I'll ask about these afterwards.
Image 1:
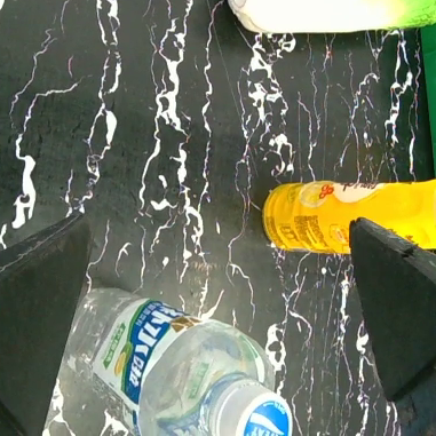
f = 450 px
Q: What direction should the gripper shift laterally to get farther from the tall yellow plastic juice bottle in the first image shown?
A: left
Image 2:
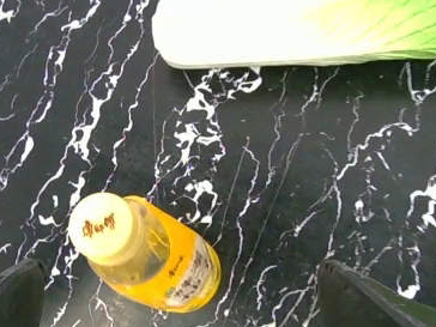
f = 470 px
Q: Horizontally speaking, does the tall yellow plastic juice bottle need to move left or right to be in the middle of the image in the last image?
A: right
